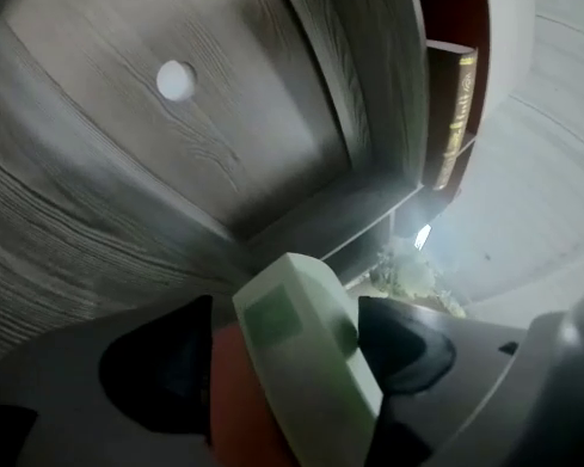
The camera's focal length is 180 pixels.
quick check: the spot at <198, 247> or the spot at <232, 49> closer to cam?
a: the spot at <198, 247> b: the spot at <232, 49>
b

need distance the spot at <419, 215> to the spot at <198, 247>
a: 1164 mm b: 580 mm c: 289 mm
b

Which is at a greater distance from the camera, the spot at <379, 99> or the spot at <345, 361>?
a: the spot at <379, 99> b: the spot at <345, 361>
a

